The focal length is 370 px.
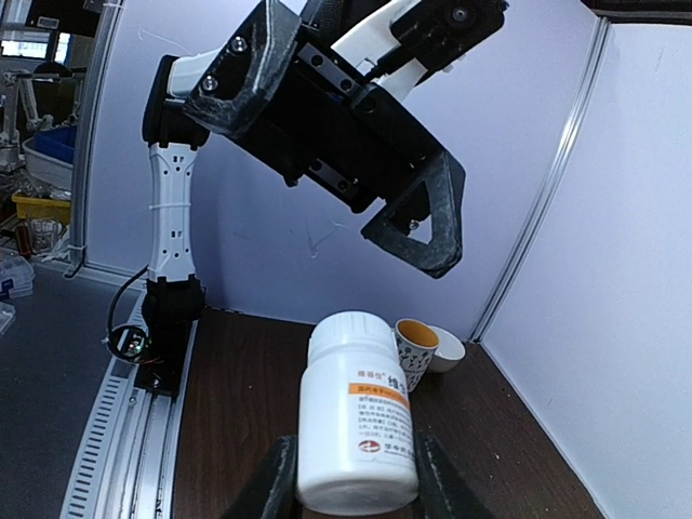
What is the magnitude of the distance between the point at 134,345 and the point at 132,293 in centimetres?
15.7

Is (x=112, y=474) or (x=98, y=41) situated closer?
(x=112, y=474)

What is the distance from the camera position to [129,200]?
0.623 m

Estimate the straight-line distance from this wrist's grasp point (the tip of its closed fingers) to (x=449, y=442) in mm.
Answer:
572

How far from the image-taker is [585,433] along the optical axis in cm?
58.3

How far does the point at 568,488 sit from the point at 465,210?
0.636 meters

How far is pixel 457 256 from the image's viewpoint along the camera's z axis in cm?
14.4

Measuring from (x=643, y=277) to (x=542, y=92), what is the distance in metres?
0.471

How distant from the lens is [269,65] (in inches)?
4.20

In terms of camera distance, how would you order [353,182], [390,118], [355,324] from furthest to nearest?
[353,182] > [390,118] > [355,324]

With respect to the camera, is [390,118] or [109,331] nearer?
[390,118]

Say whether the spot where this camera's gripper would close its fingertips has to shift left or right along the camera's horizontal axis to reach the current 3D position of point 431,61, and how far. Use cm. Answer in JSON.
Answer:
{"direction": "right", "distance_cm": 4.0}

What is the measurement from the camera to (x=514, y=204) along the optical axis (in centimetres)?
83.7

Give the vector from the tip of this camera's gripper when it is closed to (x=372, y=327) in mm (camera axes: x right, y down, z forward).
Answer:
(5, -33, 20)

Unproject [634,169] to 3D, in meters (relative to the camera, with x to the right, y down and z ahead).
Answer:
(0.599, -0.185, 0.601)

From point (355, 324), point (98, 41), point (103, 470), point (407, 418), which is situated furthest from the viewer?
point (98, 41)

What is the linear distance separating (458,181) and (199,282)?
17.09 inches

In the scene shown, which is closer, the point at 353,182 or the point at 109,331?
the point at 353,182

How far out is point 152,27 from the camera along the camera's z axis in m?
0.497

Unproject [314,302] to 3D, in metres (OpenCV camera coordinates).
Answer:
(-0.083, 0.102, 0.822)

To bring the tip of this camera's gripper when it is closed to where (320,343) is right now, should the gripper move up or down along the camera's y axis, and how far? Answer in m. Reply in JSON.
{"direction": "up", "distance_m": 0.029}

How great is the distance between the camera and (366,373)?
3.68 inches

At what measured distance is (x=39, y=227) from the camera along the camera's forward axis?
63.4 cm

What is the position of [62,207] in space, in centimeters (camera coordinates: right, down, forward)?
(-69.0, -11.9, 68.3)

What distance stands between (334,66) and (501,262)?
0.846 metres

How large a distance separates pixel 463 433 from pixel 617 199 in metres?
0.578

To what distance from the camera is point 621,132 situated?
0.639 metres
